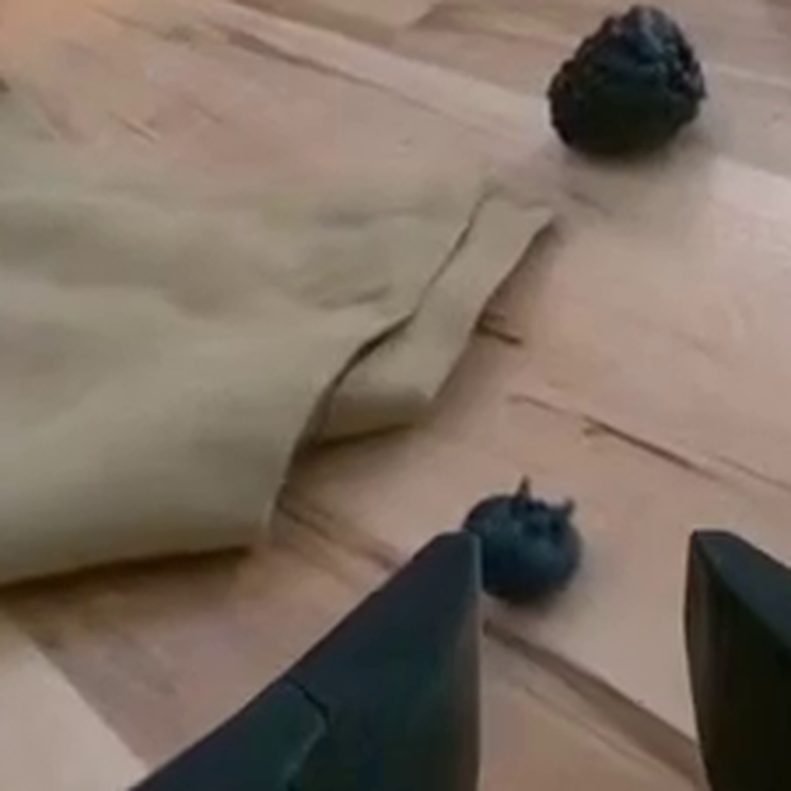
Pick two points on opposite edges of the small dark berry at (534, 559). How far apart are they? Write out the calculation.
Real span ≈ 1.4 cm
Edges: (511, 496), (548, 598)
Apparent span = √((548 - 511)² + (598 - 496)²) = 109 px
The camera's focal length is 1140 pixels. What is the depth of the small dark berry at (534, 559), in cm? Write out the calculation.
Depth = focal length · real span / apparent span = 1140 · 1.4 / 109 = 14.6 cm
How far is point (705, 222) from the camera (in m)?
0.188
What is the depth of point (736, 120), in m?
0.203
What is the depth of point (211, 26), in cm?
27.8
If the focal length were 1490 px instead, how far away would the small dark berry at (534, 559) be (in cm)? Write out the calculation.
Depth = focal length · real span / apparent span = 1490 · 1.4 / 109 = 19.1 cm
